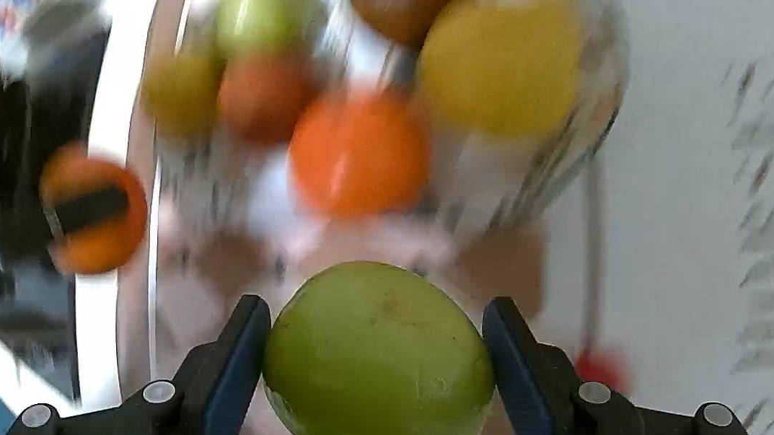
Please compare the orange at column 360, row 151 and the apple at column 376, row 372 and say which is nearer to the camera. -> apple
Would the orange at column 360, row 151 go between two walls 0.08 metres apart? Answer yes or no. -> yes
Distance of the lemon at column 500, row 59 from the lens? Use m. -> 0.136
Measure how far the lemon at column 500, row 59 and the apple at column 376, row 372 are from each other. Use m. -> 0.103
